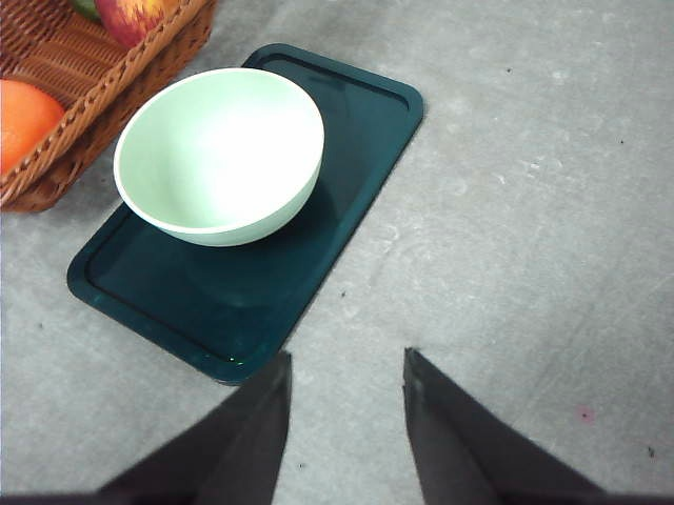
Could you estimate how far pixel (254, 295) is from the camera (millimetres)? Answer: about 318mm
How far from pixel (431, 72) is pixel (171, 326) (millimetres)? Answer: about 289mm
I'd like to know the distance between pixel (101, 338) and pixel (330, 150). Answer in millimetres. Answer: about 208mm
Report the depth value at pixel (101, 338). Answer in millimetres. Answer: about 314mm
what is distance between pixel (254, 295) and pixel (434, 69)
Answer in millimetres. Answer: about 244mm
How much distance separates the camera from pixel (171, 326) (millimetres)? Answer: about 311mm
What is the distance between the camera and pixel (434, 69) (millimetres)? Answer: about 404mm
